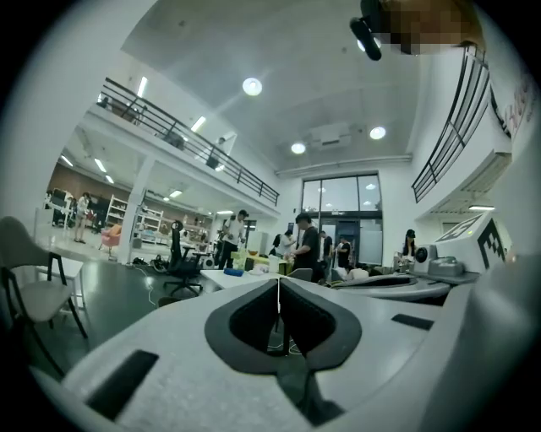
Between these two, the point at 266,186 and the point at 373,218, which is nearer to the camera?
the point at 373,218

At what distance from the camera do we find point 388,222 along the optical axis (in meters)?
3.759

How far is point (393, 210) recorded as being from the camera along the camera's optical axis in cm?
372.6

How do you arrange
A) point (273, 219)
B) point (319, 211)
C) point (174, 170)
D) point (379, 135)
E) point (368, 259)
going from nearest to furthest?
1. point (174, 170)
2. point (379, 135)
3. point (368, 259)
4. point (319, 211)
5. point (273, 219)

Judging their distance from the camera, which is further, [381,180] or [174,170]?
[381,180]

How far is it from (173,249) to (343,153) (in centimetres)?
612.9

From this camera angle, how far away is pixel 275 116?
11.907ft

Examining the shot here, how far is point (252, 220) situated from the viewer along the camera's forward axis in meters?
6.970

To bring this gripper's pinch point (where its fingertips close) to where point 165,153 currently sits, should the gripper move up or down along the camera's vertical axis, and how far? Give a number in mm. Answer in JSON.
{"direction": "up", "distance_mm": 1477}

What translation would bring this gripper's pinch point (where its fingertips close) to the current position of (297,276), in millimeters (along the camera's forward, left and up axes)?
(1171, -241, -590)

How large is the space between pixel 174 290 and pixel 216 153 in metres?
3.755

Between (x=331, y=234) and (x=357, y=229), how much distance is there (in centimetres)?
101.5

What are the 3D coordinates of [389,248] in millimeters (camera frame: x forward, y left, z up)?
(3554, -4036, -1142)

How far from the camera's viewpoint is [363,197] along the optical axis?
4.594m

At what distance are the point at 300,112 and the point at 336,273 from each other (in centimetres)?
449.5

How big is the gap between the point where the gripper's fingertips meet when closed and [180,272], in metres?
2.080

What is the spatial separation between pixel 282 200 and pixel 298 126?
11.151 ft

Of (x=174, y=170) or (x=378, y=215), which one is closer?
(x=174, y=170)

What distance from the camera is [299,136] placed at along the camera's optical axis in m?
4.294

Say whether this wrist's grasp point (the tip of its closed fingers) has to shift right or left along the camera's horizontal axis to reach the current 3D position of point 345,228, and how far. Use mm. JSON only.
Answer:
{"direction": "right", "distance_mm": 2807}

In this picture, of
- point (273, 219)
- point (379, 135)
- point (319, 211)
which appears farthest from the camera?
point (273, 219)

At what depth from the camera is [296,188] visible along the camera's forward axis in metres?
6.089

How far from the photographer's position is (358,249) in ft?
13.971

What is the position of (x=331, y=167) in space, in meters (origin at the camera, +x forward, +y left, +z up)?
(5.190, -2.524, 2.160)

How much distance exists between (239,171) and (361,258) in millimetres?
5499

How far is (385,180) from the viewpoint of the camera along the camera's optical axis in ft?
13.290

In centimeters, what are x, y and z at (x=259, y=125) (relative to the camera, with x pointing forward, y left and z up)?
(402.7, 55.6, 328.2)
